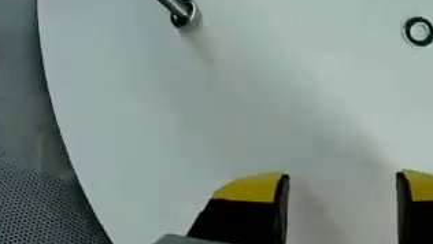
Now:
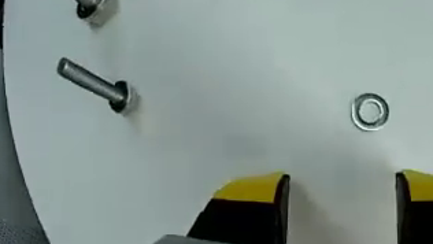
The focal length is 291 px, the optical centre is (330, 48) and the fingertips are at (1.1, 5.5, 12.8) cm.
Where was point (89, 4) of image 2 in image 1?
out of view
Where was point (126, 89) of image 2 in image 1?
[191, 6]
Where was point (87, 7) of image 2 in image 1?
out of view
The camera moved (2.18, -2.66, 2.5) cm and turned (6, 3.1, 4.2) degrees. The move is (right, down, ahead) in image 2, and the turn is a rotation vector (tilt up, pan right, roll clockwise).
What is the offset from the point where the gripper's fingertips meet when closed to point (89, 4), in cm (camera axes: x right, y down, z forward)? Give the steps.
Same point in image 1: out of view, so can't triangulate
Depth by eye ≈ 15.7 cm
Right of the camera ≈ -17.8 cm
Down from the camera ≈ -3.2 cm
Offset = (right, down, depth) - fingertips = (-17.8, -3.2, 15.7) - (1.1, 5.5, 12.8) = (-18.9, -8.7, 2.9) cm
Is that point where the fingertips would close? no
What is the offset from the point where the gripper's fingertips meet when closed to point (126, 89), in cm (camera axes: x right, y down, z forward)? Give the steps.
Same point in image 1: (191, 6)
Lens distortion: too large to triangulate
Depth by eye ≈ 13.9 cm
Right of the camera ≈ -12.0 cm
Down from the camera ≈ 2.4 cm
Offset = (right, down, depth) - fingertips = (-12.0, 2.4, 13.9) - (1.1, 5.5, 12.8) = (-13.1, -3.1, 1.1) cm
Is that point where the fingertips would close? no
